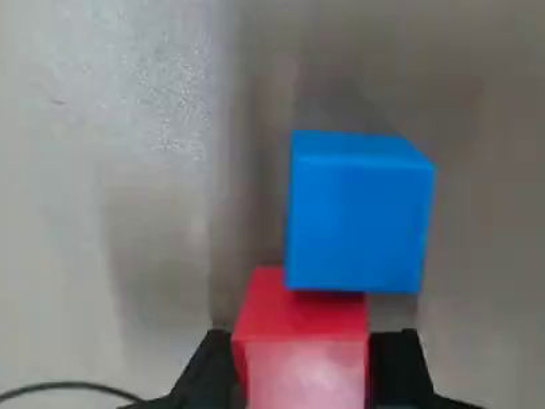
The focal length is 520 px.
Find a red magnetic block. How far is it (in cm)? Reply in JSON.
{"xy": [303, 367], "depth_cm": 12.3}
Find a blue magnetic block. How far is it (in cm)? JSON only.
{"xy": [355, 213], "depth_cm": 12.6}
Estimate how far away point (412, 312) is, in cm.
17.5
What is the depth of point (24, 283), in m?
0.16
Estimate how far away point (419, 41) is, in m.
0.15
